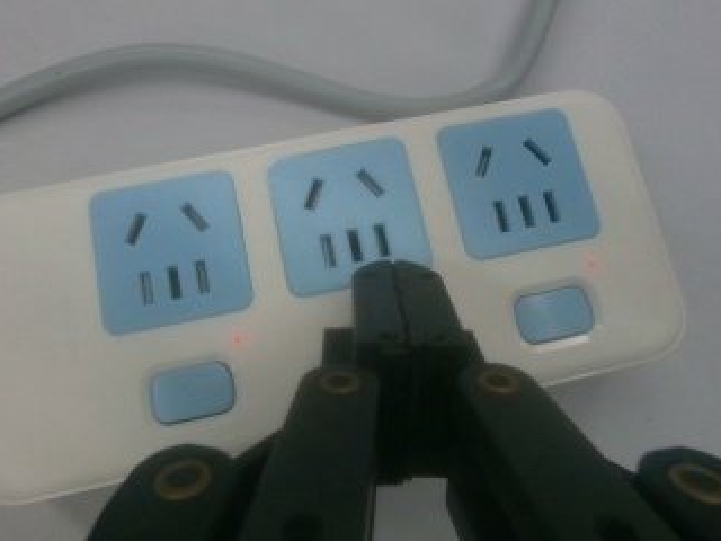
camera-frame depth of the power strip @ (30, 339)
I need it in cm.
About 10.6 centimetres
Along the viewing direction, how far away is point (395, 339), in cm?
About 7.6 centimetres
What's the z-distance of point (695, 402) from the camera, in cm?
About 14.1 centimetres
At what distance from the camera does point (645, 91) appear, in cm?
About 15.9 centimetres
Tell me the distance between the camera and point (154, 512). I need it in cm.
About 5.2 centimetres
